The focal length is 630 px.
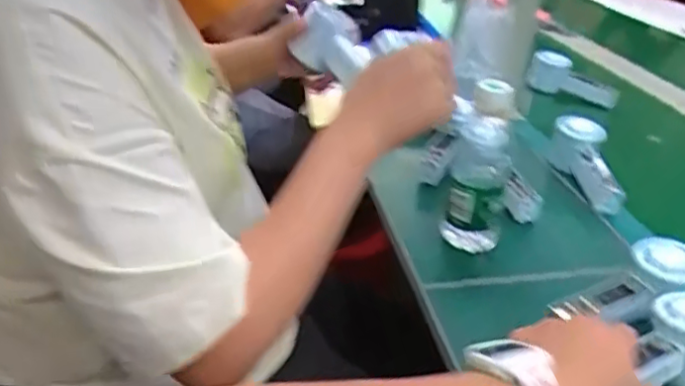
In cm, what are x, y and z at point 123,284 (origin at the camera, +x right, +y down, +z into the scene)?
(-14.9, 6.2, 42.5)

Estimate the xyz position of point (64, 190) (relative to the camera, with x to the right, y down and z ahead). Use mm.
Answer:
(-182, -2, 413)

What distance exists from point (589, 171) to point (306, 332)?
538mm

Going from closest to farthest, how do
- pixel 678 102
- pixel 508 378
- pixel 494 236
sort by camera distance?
pixel 508 378, pixel 494 236, pixel 678 102

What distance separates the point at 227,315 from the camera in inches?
18.21

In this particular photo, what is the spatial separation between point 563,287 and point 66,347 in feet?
1.566

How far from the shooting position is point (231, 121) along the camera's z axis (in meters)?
0.740

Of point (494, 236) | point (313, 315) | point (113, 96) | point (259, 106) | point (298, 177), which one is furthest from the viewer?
point (259, 106)

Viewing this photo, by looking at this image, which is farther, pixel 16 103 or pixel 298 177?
pixel 298 177

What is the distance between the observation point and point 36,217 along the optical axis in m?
0.420

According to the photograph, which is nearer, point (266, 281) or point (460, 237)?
point (266, 281)

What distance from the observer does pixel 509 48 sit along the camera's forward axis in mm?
1051

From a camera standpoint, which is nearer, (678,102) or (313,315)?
(313,315)

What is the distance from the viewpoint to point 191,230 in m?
0.460

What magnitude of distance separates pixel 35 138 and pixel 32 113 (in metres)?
0.019

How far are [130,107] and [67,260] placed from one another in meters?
0.116

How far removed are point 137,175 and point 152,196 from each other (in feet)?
0.059

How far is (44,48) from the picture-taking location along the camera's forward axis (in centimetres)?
40.9

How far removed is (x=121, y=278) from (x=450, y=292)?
341mm

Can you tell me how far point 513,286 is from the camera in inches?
25.41

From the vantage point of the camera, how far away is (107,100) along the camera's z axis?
1.463ft

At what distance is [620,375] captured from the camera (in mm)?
425

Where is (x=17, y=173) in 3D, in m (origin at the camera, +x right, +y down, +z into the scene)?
(-0.211, -0.013, 0.408)
